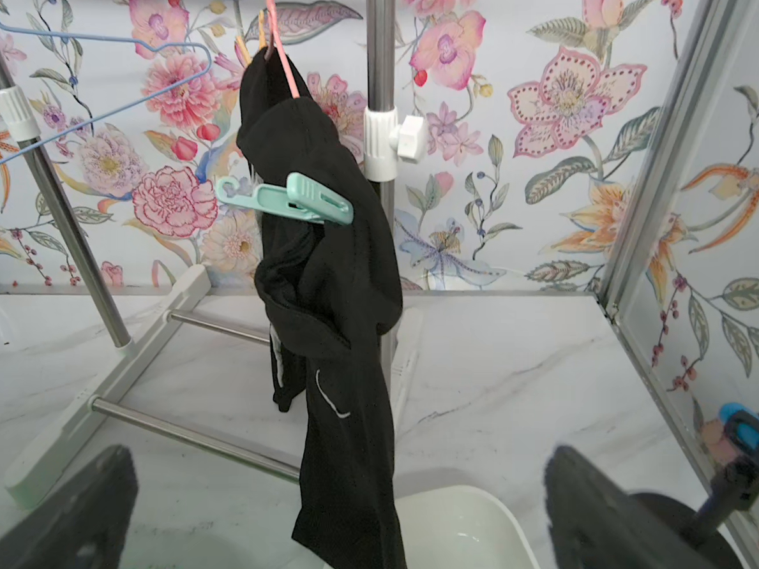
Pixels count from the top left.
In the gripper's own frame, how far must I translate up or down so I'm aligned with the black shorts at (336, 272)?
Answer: 2.7 centimetres down.
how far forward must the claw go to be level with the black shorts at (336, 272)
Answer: Roughly 12.2 centimetres.
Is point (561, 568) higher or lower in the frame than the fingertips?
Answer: Lower.
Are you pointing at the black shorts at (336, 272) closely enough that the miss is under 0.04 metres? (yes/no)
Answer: yes
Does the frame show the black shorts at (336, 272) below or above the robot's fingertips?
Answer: Above.
